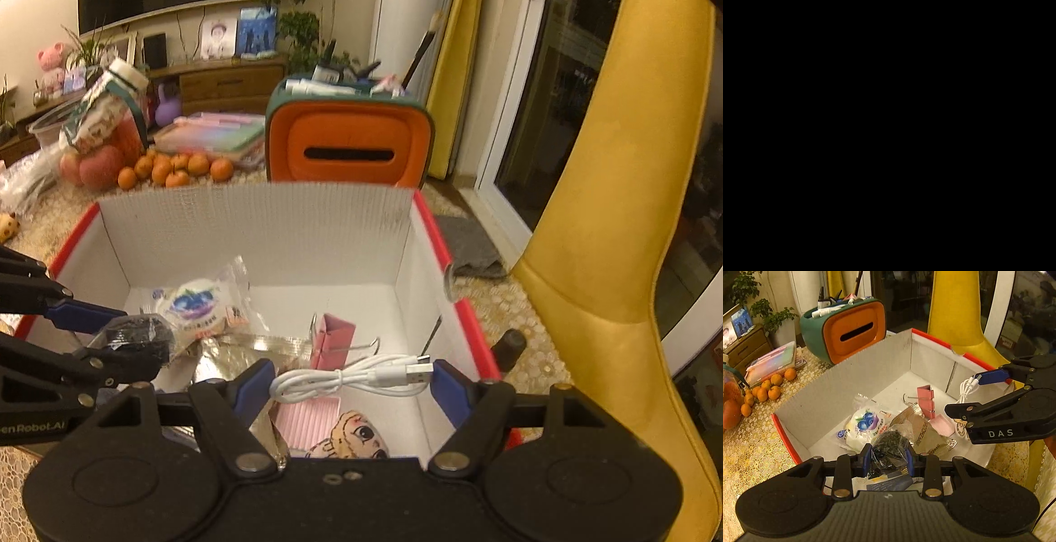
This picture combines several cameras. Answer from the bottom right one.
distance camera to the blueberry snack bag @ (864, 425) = 215 mm
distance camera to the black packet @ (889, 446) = 133 mm
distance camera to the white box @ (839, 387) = 227 mm
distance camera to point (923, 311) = 2002 mm
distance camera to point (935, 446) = 208 mm
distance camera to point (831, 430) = 262 mm
